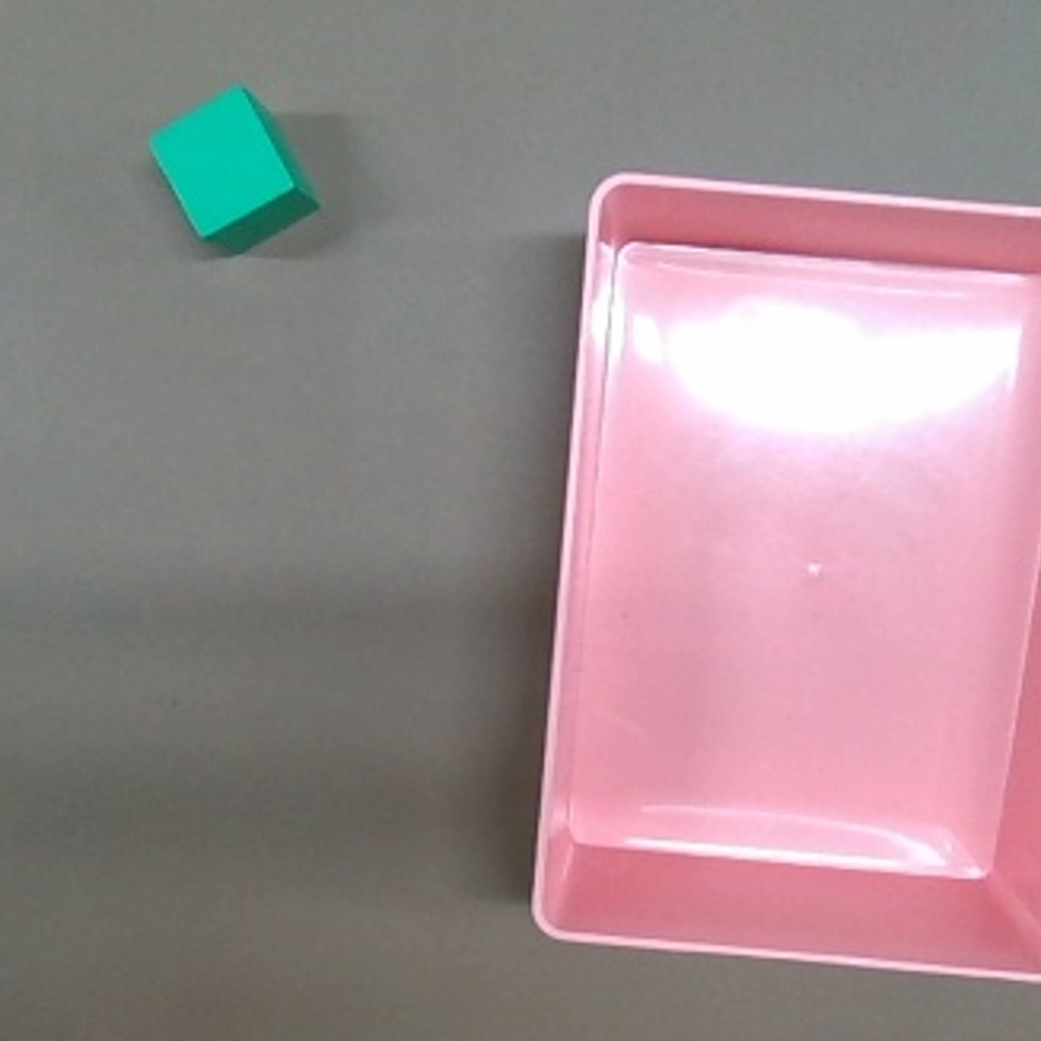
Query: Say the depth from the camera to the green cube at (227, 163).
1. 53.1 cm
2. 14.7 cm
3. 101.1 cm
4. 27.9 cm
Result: 1
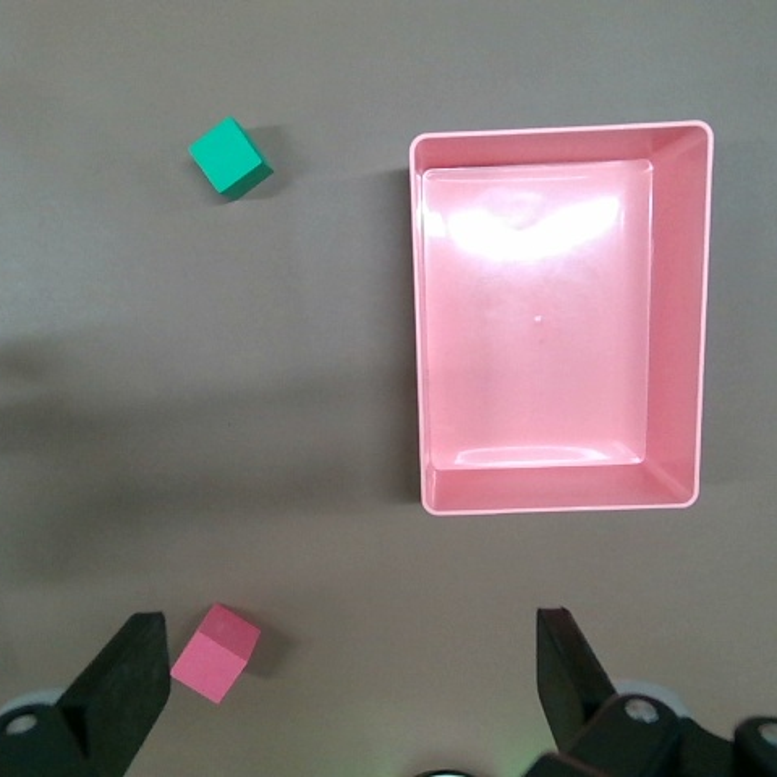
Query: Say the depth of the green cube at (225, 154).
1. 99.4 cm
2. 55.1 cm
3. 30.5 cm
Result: 2
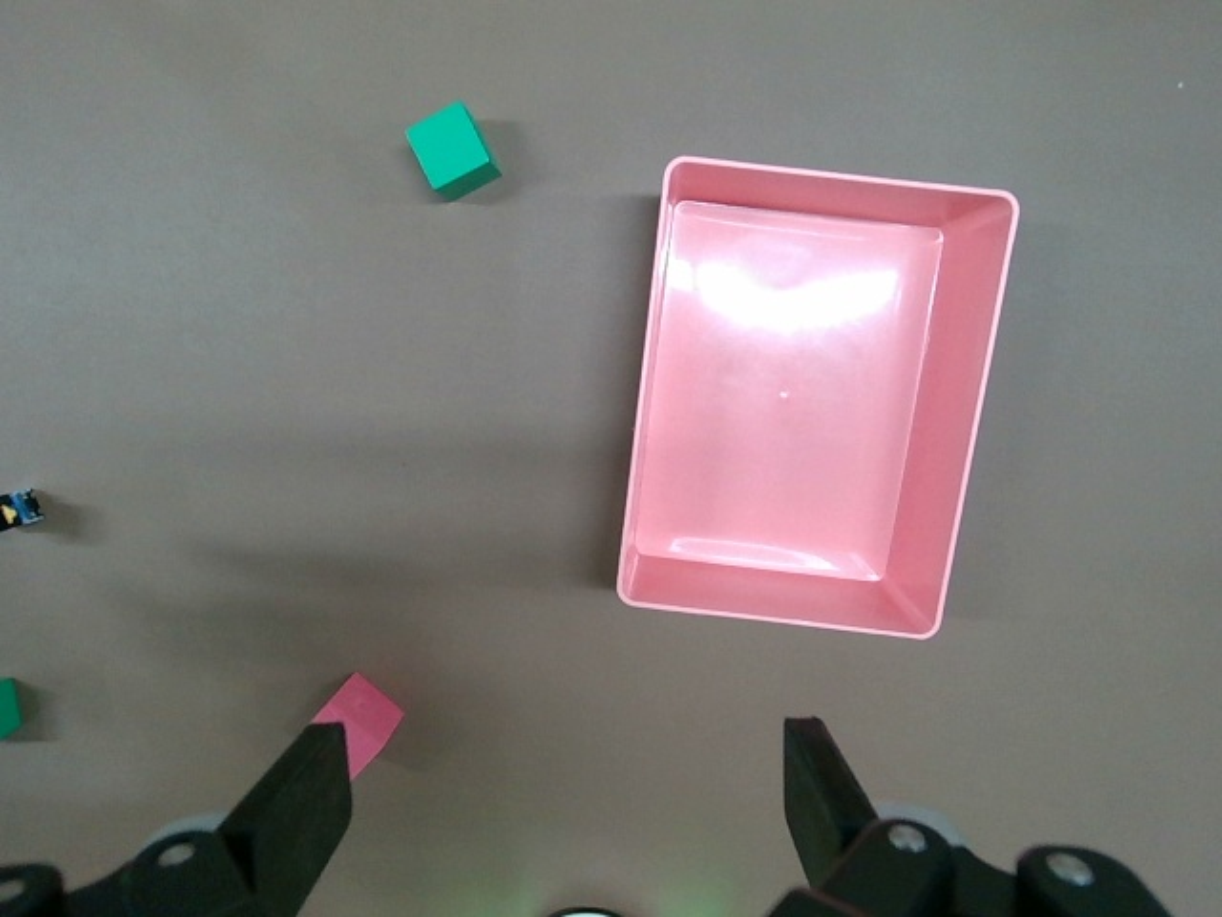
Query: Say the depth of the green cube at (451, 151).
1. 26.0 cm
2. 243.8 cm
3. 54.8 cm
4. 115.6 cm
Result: 3
